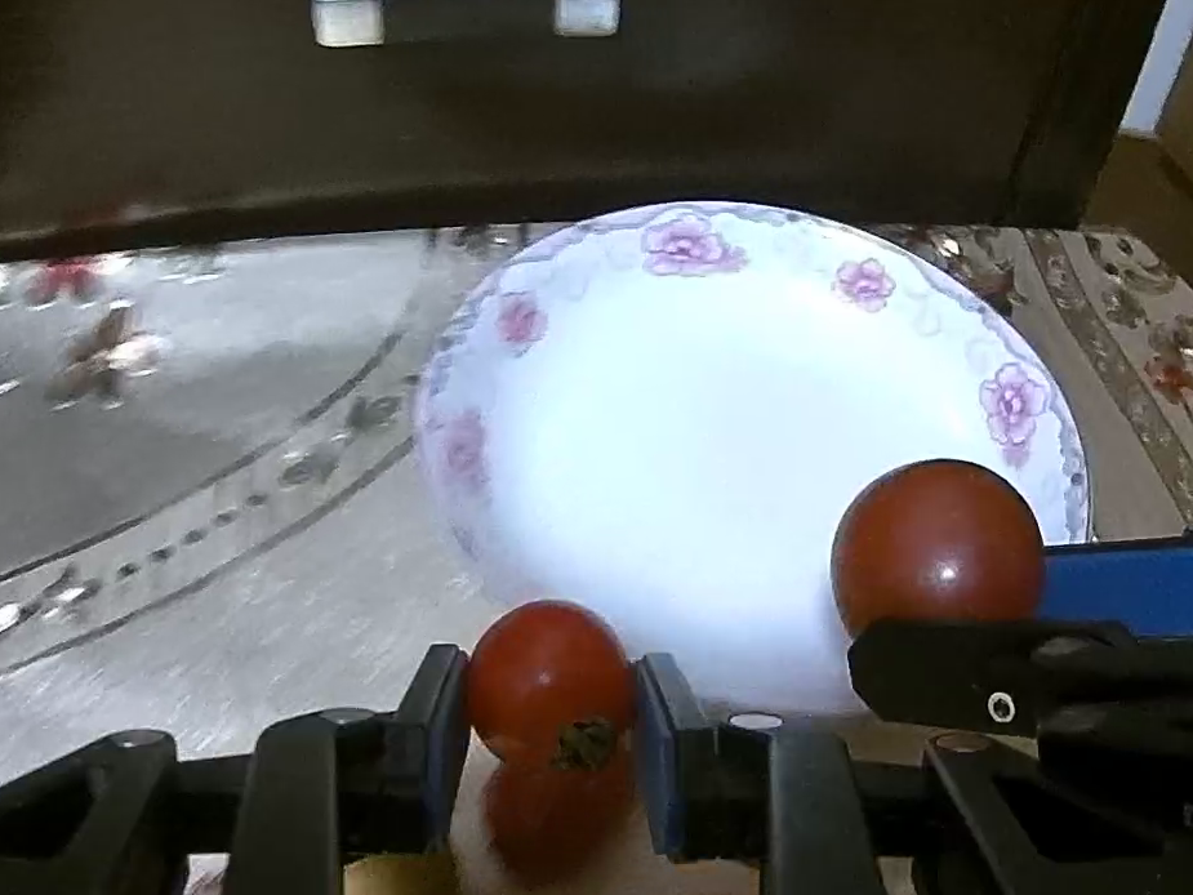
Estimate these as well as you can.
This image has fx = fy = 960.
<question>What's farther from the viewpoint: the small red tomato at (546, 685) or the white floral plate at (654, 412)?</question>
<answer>The white floral plate</answer>
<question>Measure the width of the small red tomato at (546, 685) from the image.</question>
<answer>Roughly 2.4 centimetres</answer>
